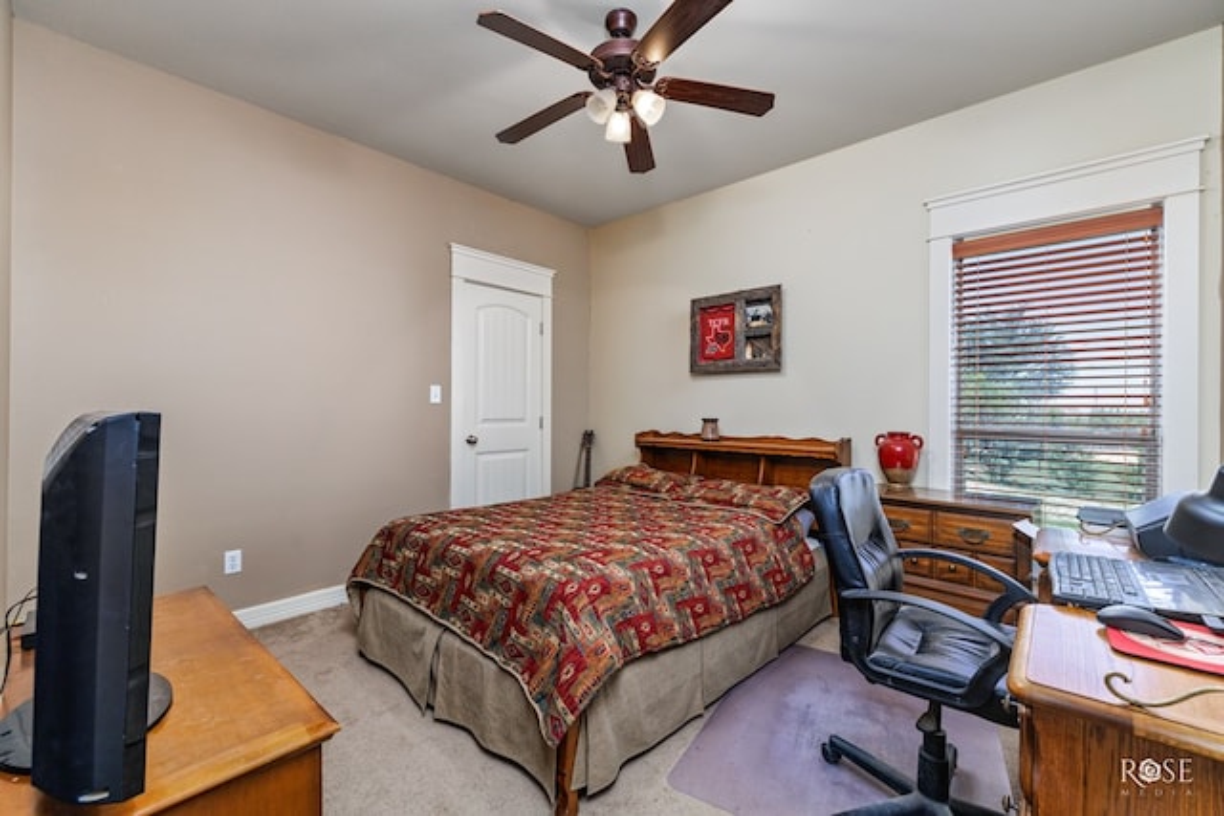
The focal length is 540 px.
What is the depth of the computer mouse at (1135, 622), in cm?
92.3
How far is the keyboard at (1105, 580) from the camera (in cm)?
116.9
